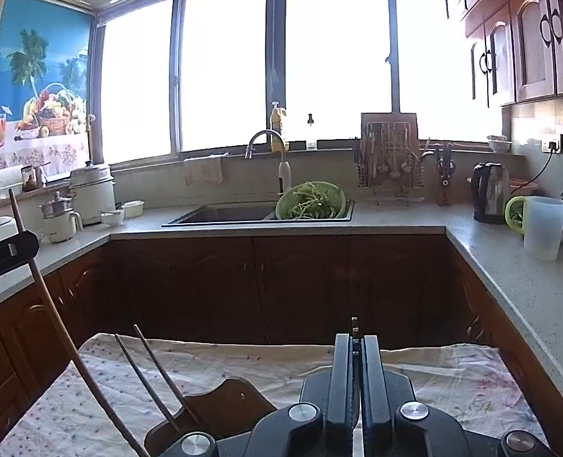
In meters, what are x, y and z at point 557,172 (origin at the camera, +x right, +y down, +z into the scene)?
(1.139, -0.266, 1.105)

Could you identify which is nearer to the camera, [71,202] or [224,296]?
[224,296]

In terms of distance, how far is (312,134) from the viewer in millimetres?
1818

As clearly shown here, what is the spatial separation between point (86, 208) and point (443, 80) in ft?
6.71

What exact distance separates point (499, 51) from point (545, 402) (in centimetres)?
132.6

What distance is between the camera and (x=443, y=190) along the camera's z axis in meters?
1.44

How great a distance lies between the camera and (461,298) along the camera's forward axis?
905 millimetres

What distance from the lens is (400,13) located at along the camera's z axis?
161.9cm

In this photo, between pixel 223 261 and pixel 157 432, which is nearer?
pixel 157 432

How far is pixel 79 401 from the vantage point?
469mm

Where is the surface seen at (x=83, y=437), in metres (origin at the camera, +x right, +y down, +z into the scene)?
(-0.320, 0.296, 0.389)

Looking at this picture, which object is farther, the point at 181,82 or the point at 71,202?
the point at 181,82

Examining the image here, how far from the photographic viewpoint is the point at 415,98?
1713mm

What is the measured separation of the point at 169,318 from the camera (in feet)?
4.93

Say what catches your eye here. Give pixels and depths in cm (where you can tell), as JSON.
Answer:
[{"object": "floral cloth", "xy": [64, 435]}, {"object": "holder", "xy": [225, 410], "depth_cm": 26.7}]

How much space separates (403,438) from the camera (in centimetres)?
6.6

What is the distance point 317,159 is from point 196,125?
2.807ft

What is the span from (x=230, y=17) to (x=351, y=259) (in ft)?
5.49
